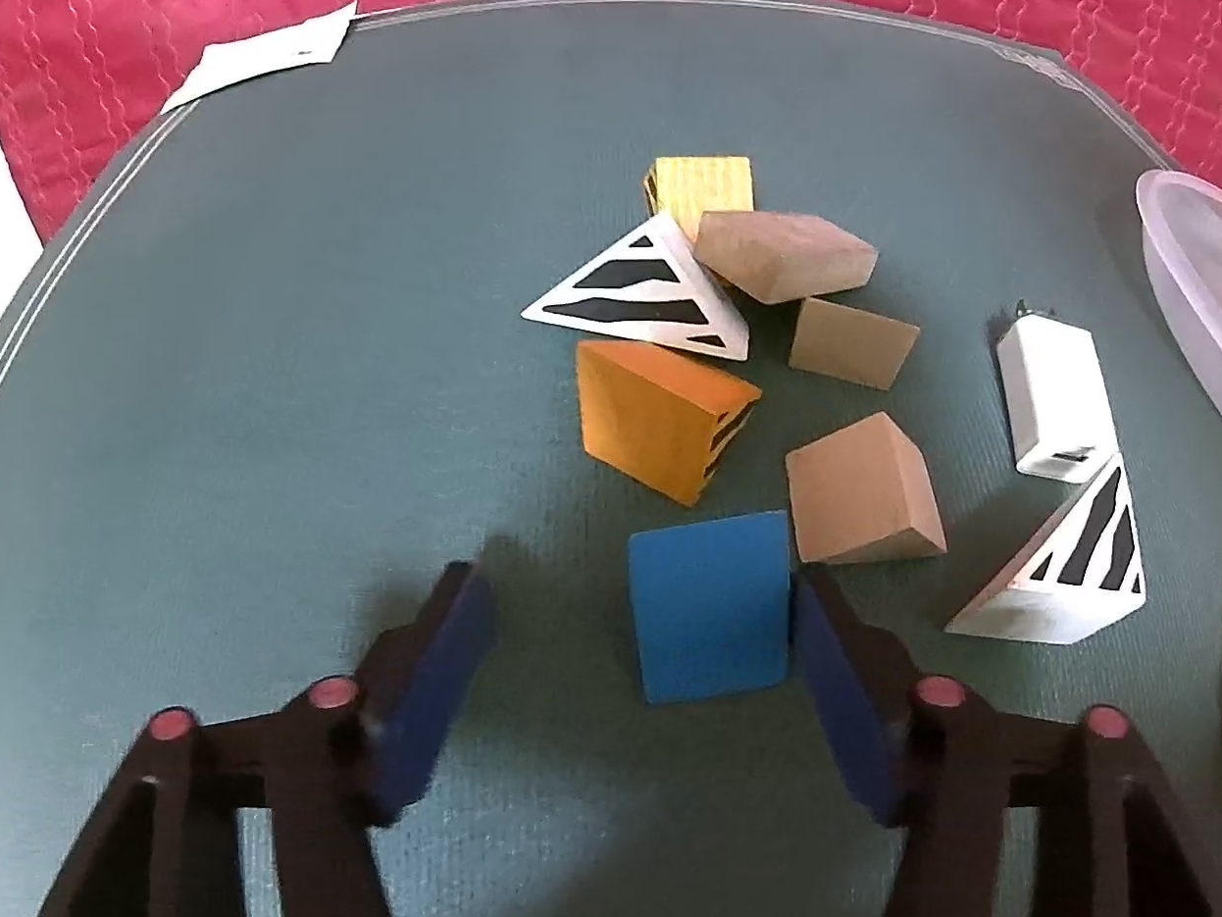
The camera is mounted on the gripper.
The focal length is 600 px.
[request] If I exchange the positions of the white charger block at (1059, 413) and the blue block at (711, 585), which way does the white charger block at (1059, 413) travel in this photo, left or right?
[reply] Left.
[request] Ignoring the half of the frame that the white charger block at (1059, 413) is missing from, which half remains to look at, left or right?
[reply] Right.
